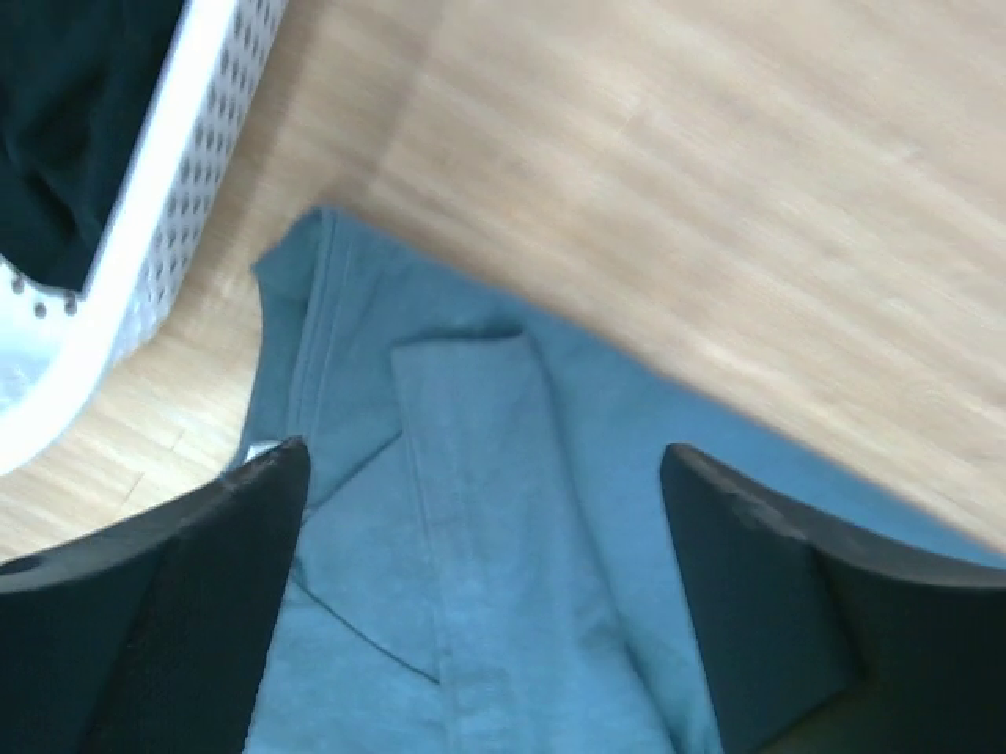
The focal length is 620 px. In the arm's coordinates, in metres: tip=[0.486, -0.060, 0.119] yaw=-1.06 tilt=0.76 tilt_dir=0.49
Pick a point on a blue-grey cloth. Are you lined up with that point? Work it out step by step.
Blue-grey cloth: at (483, 600)
Going straight down, the gripper lands at: (486, 398)
Offset right in the picture ≈ -0.001 m
Offset up in the picture ≈ -0.086 m
Picture right, in the arm's axes = (cos(yaw), sin(yaw)) = (cos(-1.06), sin(-1.06)) = (0.489, -0.872)
Picture up, in the arm's axes = (-sin(yaw), cos(yaw)) = (0.872, 0.489)
Move = offset right × picture right + offset up × picture up = -0.001 × (0.489, -0.872) + (-0.086) × (0.872, 0.489) = (-0.075, -0.041) m
Goal = tip + move = (0.486, -0.060) + (-0.075, -0.041) = (0.411, -0.101) m
Length of the move = √((-0.075)² + (-0.041)²) = 0.085 m
Lined up (within 0.02 m)? 0.085 ≥ 0.02, so no
